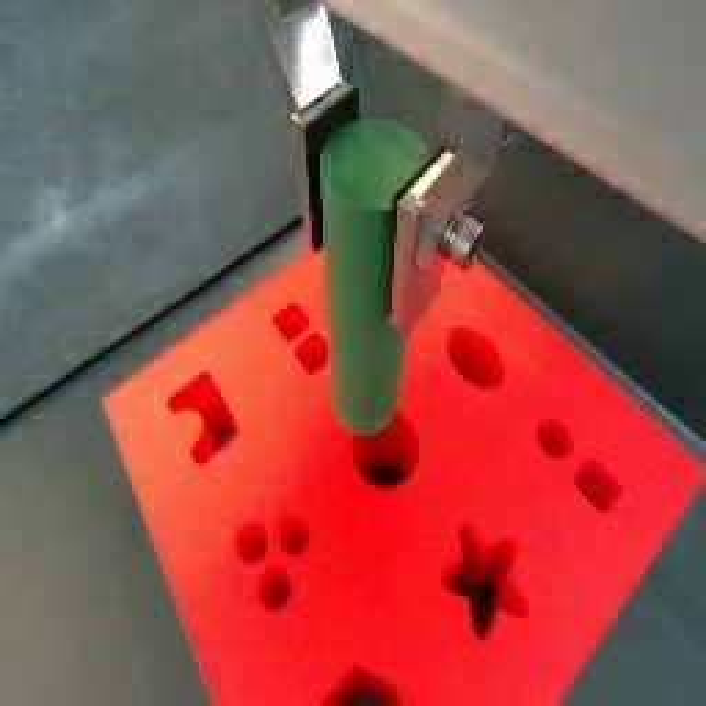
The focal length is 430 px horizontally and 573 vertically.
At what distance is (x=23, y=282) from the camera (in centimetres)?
30.2

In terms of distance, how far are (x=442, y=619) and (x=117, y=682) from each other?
0.554 ft

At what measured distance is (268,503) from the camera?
21.1 cm

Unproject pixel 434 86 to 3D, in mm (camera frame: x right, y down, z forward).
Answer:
(71, -159, 342)

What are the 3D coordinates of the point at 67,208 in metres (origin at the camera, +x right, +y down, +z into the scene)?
(-0.204, -0.080, 0.313)

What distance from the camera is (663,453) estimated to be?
21.3 centimetres

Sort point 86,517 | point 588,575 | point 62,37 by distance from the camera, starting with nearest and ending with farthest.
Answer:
point 588,575, point 86,517, point 62,37

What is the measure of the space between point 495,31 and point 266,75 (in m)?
0.350

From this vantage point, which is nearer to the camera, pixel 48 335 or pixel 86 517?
pixel 86 517

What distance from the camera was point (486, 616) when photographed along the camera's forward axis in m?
0.211

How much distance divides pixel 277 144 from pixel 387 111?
0.350ft

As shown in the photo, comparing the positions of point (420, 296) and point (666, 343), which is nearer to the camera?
point (420, 296)

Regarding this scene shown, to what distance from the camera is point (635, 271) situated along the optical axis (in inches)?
10.69

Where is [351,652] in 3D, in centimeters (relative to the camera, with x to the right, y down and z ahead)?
(0.3, 9.3, 17.8)

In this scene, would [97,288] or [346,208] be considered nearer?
[346,208]

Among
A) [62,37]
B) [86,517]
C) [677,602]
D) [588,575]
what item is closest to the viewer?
[588,575]

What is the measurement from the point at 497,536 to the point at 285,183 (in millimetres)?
279

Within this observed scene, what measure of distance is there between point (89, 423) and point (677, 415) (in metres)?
0.392

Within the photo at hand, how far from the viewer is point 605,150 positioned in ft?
0.214

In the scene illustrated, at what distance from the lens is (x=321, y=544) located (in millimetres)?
200

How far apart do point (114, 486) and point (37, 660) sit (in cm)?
7.6

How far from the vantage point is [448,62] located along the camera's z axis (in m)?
0.077

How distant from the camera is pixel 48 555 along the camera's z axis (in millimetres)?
253
